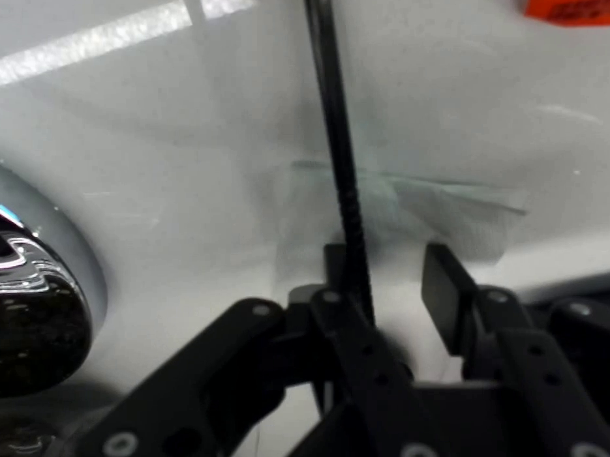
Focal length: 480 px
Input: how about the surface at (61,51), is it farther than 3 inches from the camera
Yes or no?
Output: yes
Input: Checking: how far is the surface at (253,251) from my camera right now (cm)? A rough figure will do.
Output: It's about 18 centimeters away.
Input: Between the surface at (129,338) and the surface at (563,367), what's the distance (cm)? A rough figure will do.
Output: Close to 17 centimeters.
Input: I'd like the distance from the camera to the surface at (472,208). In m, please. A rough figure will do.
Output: Its depth is about 0.16 meters.
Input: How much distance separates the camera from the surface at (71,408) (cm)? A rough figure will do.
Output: Approximately 22 centimeters.
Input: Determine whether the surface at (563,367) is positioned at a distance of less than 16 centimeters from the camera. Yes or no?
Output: yes
